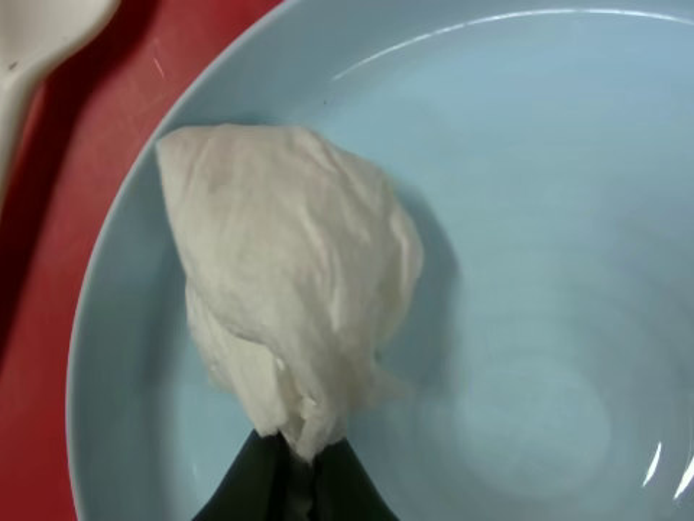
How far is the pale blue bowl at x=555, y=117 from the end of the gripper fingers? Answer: It's 79 mm.
